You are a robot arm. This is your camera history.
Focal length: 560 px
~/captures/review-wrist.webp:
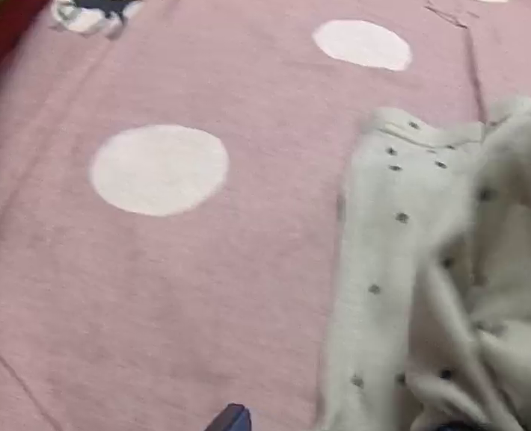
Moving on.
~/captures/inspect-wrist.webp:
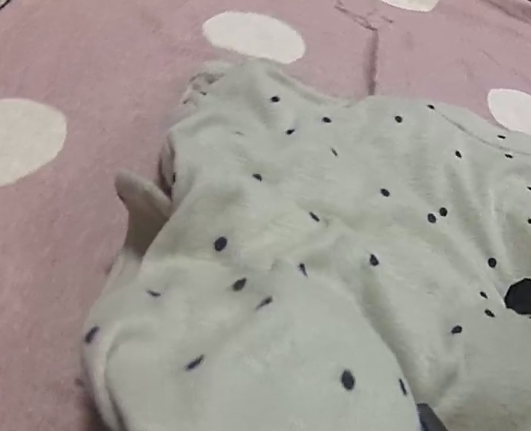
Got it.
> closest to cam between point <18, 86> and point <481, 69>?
Point <18, 86> is the nearer one.
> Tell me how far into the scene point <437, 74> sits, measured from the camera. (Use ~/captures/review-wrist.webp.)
Close to 36.3 centimeters.
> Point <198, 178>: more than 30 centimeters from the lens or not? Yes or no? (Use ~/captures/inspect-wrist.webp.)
No
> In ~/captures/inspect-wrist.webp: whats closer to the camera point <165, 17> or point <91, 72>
Point <91, 72>, I think.
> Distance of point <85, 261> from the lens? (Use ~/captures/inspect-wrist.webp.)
It's about 19.9 centimeters away.
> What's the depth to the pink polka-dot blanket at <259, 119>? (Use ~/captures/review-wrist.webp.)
It's about 31.2 centimeters away.
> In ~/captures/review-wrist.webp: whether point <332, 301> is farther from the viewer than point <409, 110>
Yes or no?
No
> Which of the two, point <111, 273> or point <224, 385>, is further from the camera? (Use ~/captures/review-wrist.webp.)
Point <111, 273> sits farther back.
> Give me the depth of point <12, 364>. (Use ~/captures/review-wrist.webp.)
Somewhere near 19.8 centimeters.
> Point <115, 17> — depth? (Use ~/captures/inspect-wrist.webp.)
Maybe 33.8 centimeters.
